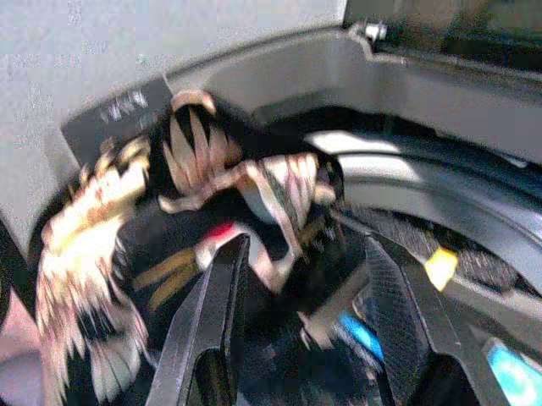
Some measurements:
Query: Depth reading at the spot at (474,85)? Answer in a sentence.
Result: The camera depth at the spot at (474,85) is 36.0 cm.
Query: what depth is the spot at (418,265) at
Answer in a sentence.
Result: The camera sees the spot at (418,265) at a depth of 8.6 cm.
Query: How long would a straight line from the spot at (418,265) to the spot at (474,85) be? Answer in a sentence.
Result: From the spot at (418,265) to the spot at (474,85) it is 35.3 cm.
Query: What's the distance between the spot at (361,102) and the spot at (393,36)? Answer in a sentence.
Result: The real-world distance between the spot at (361,102) and the spot at (393,36) is approximately 8.4 cm.
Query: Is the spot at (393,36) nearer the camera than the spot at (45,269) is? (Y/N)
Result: N
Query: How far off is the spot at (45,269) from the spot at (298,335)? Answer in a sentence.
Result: The actual distance between the spot at (298,335) and the spot at (45,269) is close to 12.7 cm.
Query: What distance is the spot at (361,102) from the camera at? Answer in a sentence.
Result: From where the picture was taken, the spot at (361,102) is about 45.0 cm away.
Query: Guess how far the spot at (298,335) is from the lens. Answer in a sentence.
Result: By my estimate, the spot at (298,335) is 12.5 cm from the camera.
